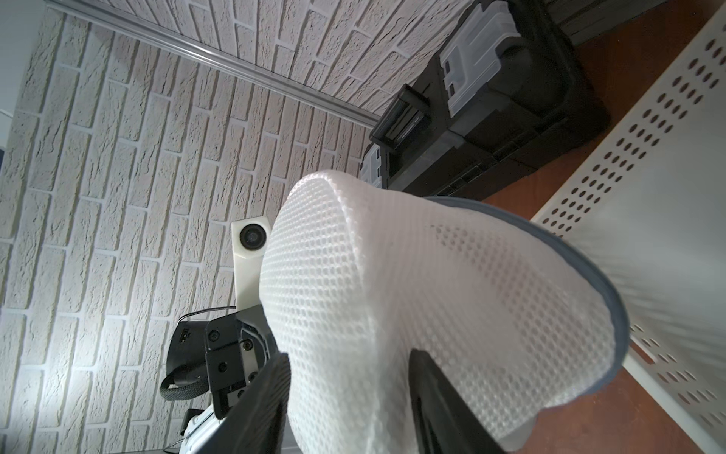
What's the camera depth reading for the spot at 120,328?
~65.2 cm
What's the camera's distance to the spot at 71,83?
~62.3 cm
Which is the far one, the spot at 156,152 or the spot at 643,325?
the spot at 156,152
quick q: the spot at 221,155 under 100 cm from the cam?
yes
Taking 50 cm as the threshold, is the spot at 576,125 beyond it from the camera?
no
